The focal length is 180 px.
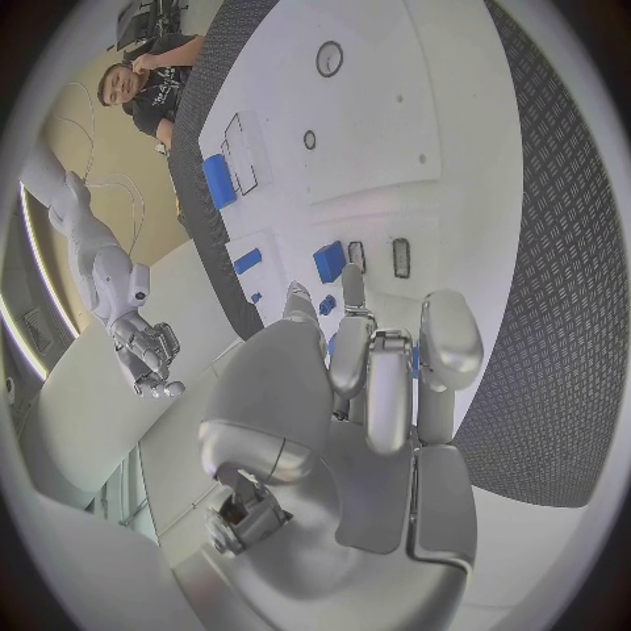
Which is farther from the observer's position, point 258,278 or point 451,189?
point 258,278

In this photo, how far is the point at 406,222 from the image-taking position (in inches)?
3.96

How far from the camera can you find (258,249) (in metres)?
0.22

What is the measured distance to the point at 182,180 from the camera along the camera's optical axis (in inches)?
14.43

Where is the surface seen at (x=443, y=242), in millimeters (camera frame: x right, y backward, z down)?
(76, -91, -37)

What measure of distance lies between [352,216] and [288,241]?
89 mm

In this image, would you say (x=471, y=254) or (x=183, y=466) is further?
(x=183, y=466)

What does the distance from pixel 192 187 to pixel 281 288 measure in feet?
1.19

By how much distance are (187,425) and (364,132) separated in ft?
5.54

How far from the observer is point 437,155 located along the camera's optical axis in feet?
0.22

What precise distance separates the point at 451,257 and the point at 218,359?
1869 millimetres

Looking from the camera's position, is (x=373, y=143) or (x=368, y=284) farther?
(x=368, y=284)

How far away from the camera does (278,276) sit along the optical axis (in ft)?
0.75

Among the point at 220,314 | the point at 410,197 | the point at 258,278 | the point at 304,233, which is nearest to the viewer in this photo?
the point at 410,197

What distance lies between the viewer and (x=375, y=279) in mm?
137

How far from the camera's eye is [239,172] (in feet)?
0.54

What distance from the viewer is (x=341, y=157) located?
103 millimetres

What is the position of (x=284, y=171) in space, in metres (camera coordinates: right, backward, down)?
(-0.032, -0.144, -0.109)

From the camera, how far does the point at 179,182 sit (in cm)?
38.7

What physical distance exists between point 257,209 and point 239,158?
5.7cm

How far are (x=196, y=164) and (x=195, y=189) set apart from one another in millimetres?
72

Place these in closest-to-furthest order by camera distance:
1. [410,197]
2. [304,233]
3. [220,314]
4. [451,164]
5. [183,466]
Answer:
[451,164] → [410,197] → [304,233] → [183,466] → [220,314]

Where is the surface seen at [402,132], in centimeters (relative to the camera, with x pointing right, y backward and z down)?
(4.6, -7.2, -8.2)
